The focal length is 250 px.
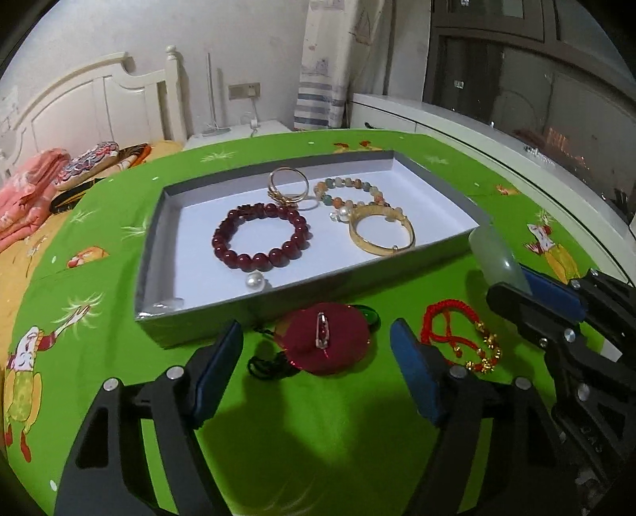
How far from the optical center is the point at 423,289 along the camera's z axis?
0.168m

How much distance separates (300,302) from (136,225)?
8.49 inches

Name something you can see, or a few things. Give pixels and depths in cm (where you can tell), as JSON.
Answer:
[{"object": "dark red round pouch", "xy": [327, 343], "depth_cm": 11.4}, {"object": "pastel bead bracelet", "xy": [350, 193]}, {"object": "gold bangle", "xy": [381, 232]}, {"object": "dark red bead bracelet", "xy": [260, 235]}, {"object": "shallow grey tray", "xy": [151, 237], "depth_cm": 16.0}, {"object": "loose pearl", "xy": [254, 281], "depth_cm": 15.3}]

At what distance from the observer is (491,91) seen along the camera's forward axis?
0.615 m

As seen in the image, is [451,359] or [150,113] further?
[150,113]

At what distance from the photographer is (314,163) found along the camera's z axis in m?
0.268

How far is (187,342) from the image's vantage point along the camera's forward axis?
0.430 ft

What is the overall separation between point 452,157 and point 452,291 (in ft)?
1.243

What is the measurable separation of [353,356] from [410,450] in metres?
0.062

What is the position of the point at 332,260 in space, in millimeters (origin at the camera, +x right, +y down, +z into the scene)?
(12, -1, 185)

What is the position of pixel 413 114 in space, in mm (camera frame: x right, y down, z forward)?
(271, -412, 563)

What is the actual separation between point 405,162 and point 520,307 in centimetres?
25.1

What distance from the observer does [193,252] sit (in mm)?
186

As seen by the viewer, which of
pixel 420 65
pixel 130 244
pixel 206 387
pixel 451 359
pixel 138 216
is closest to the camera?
pixel 206 387

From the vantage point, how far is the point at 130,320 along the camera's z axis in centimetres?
13.6

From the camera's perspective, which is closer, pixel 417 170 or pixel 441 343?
pixel 441 343

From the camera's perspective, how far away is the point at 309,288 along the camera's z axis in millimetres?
134

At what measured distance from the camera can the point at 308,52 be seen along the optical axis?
0.824 m
